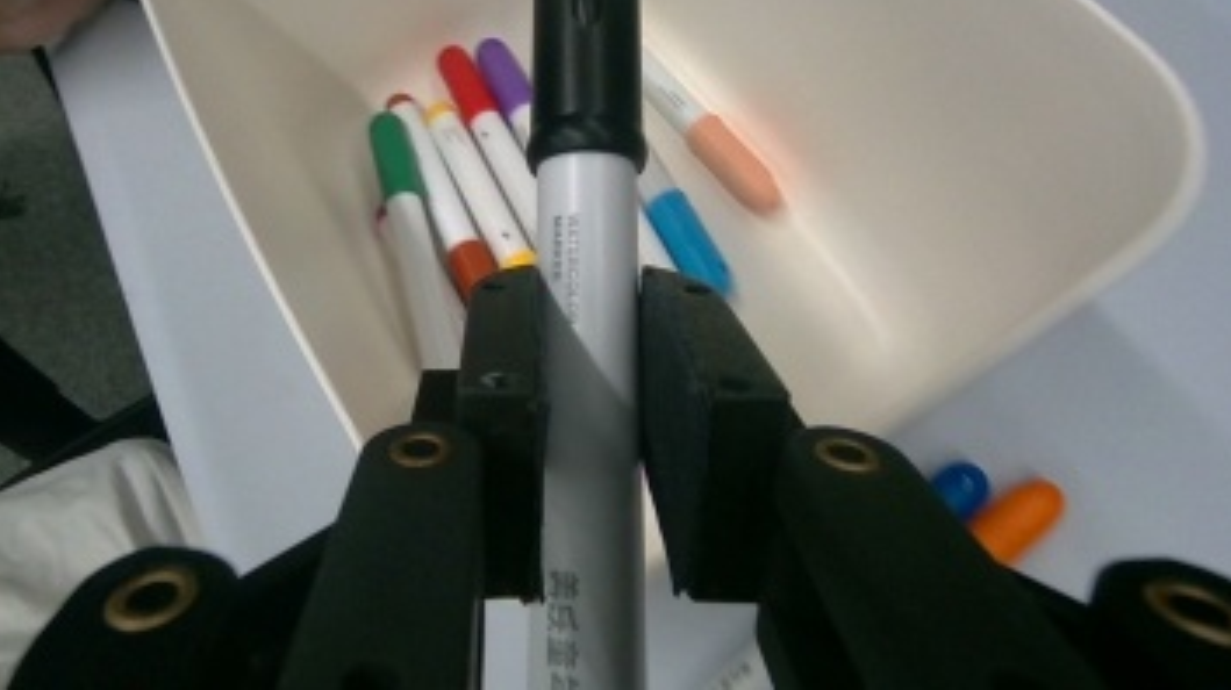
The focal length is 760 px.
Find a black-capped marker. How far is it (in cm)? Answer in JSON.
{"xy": [584, 116], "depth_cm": 10.2}
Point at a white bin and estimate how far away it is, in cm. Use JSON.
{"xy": [1100, 81], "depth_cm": 16.5}
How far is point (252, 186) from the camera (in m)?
0.198
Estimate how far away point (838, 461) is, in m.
0.067
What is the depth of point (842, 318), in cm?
28.3
